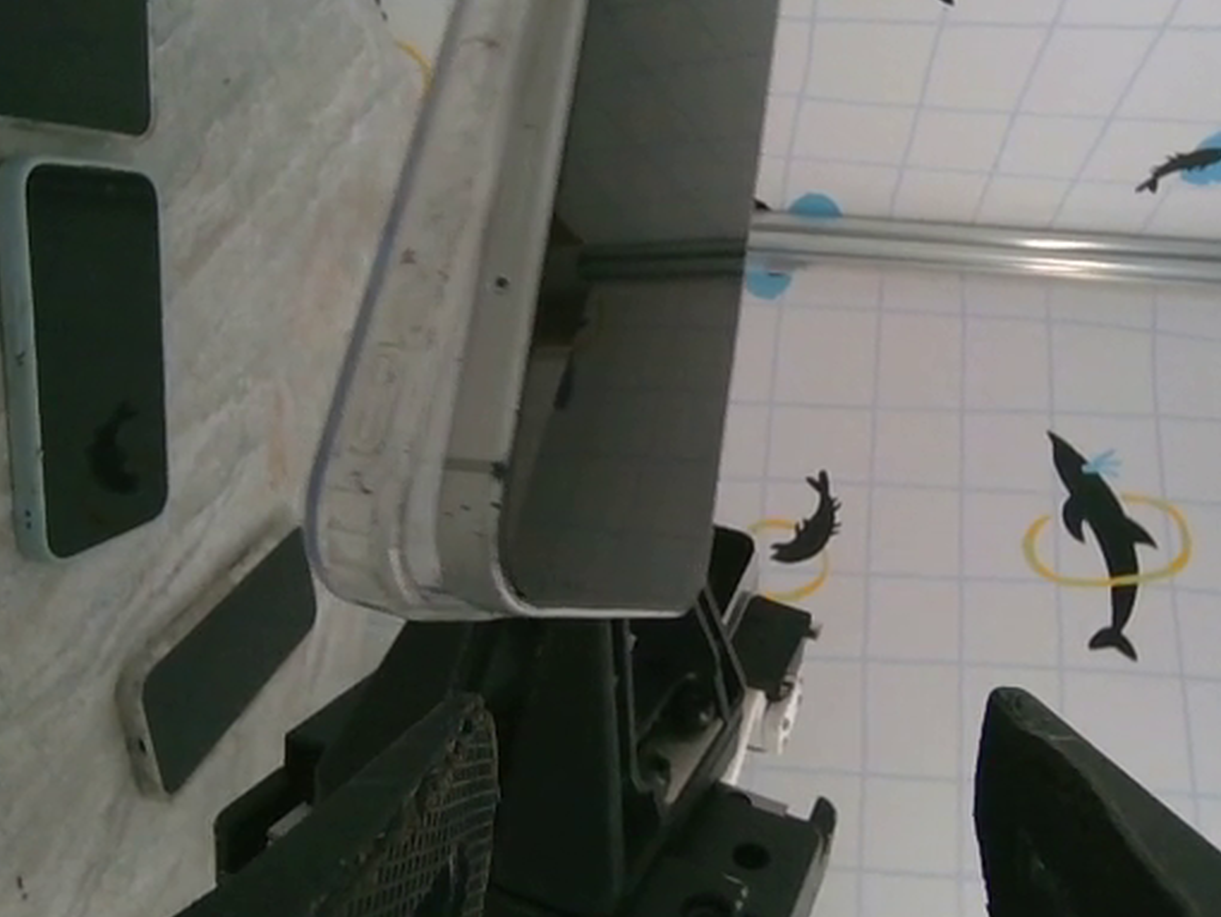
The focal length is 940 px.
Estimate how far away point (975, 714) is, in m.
0.714
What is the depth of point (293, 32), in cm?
50.5
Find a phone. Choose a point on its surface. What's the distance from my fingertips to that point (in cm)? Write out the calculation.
Where the fingertips would meet: at (738, 741), depth ≈ 9.6 cm
Phone: at (75, 223), depth ≈ 34.0 cm
Forward = object depth - fingertip depth = 34.0 - 9.6 = 24.4 cm
Right of the fingertips ≈ -24.0 cm
Down from the fingertips ≈ -10.4 cm
Distance = √(forward² + right² + down²) = √(24.4² + (-24.0)² + (-10.4)²) = 35.8 cm
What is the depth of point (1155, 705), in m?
0.716
